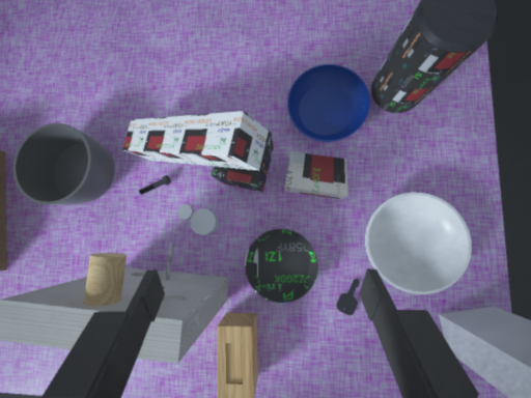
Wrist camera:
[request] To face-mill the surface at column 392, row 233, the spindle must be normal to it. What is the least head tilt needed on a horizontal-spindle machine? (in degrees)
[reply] 90
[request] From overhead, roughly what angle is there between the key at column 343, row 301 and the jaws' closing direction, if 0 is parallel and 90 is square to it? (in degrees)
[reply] 65
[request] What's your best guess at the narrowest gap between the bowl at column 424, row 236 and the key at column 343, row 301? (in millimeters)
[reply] 27
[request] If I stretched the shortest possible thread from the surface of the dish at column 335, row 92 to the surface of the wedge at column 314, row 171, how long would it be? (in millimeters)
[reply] 20
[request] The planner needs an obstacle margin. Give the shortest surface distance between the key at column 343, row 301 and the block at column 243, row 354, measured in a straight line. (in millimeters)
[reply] 100
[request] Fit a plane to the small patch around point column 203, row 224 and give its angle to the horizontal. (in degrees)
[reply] 0
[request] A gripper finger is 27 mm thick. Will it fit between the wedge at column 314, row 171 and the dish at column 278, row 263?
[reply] yes
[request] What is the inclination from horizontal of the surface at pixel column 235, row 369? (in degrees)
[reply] 0
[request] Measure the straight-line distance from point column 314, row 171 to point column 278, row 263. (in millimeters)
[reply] 125
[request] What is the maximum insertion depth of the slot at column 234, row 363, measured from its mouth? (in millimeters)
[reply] 3
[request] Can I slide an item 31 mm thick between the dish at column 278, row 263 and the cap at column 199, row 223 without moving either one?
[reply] yes
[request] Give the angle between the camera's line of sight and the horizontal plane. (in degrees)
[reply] 82
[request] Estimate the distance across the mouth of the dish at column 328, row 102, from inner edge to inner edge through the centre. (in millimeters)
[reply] 99
